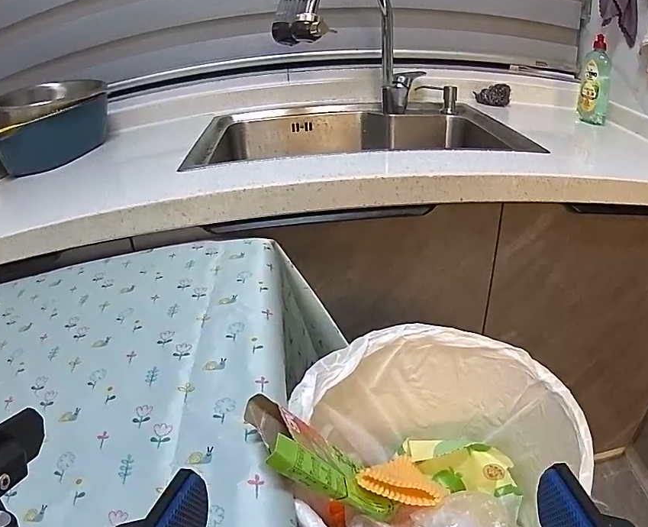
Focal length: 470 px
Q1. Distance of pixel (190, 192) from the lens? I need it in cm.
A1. Its depth is about 58.6 cm.

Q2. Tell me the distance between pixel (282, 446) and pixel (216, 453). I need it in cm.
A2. Estimated: 6.6 cm.

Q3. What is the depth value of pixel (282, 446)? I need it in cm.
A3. Depth: 26.5 cm.

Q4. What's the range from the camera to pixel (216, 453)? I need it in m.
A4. Roughly 0.303 m from the viewpoint.

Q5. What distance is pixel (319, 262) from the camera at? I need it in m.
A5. 0.650 m.

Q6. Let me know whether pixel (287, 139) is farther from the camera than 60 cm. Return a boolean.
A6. true

